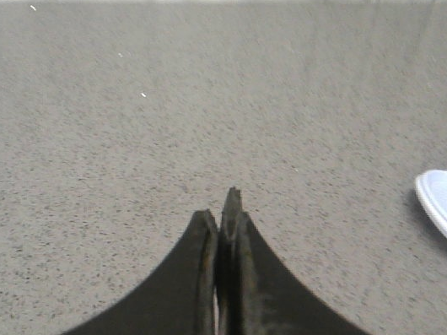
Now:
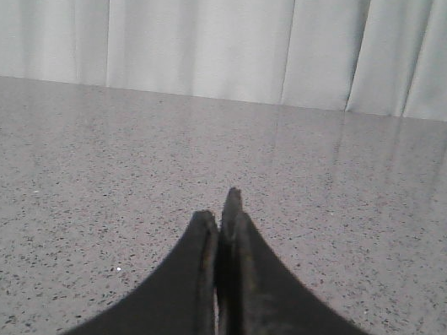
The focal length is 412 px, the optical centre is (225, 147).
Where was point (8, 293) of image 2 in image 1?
[12, 318]
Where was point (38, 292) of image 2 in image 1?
[38, 314]
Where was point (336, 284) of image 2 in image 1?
[295, 260]
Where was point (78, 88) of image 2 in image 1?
[28, 10]
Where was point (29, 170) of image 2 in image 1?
[1, 154]
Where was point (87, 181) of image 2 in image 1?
[60, 161]
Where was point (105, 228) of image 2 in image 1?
[86, 225]
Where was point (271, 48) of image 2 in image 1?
out of view
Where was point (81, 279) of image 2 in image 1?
[73, 293]
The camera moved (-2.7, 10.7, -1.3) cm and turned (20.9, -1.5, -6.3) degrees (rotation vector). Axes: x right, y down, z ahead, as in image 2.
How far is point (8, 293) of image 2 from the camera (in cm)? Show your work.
Match in image 1: (12, 318)
Lens distortion: small
Corrected for the turn = (12, 318) rotated by (-20.9, 1.5, 6.3) degrees = (-57, 498)
Parallax in y = 498 - 293 = 205 px
Pixels from centre = 498 - 147 = 351 px
Depth = (focal length × move down - pixels from centre × move ahead) / parallax = (412 × 10.7 - 351 × (-1.3)) / 205 = (4408.4 - (-456.3)) / 205 = 4864.7 / 205 = 23.7 cm
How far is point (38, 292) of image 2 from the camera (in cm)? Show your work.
Match in image 1: (38, 314)
Lens distortion: small
Corrected for the turn = (38, 314) rotated by (-20.9, 1.5, 6.3) degrees = (-24, 496)
Parallax in y = 496 - 292 = 204 px
Pixels from centre = 496 - 147 = 349 px
Depth = (focal length × move down - pixels from centre × move ahead) / parallax = (412 × 10.7 - 349 × (-1.3)) / 204 = (4408.4 - (-453.7)) / 204 = 4862.1 / 204 = 23.8 cm
